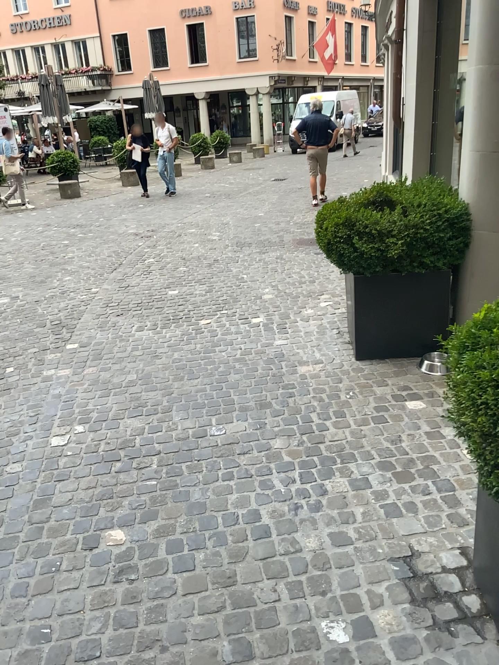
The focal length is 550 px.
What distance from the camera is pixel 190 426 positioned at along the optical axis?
3107mm

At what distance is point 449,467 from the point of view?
2520mm

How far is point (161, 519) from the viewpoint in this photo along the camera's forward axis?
2377 mm

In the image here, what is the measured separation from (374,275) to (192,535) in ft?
6.60

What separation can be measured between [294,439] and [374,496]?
0.60m

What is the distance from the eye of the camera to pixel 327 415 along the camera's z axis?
10.1 ft

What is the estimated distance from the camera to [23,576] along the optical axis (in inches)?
84.4

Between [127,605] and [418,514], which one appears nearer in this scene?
[127,605]

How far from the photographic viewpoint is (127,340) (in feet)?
14.8

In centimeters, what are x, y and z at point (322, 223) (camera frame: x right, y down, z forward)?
(48, -66, 357)

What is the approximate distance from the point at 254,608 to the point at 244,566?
0.20 meters

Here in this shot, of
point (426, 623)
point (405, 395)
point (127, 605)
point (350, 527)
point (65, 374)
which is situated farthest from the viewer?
point (65, 374)

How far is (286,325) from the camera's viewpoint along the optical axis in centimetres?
445

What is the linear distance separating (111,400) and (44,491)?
3.00 ft

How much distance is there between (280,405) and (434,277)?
1.28 m

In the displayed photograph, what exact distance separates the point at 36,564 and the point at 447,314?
273 centimetres

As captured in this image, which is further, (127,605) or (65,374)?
(65,374)

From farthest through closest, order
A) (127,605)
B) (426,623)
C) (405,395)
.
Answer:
(405,395)
(127,605)
(426,623)

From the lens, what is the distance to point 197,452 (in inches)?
112

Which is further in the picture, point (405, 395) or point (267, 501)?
point (405, 395)

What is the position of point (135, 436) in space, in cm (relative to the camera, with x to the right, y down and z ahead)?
(-62, 61, 306)

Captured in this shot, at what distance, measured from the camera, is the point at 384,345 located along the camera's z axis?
12.1 feet

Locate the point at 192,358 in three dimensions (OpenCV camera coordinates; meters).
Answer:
(-0.41, 0.24, 4.01)
